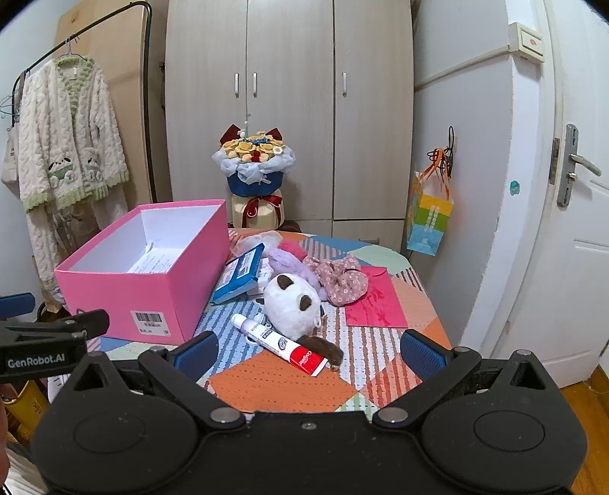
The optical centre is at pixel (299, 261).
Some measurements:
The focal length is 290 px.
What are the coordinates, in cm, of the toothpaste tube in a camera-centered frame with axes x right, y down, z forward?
(0.5, 11.1, 32.2)
